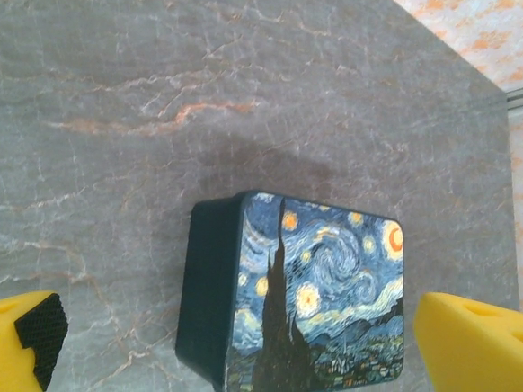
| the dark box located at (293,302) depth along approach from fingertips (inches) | 4 |
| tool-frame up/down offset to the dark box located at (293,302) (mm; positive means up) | -102 |
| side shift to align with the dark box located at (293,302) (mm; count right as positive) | 36 |
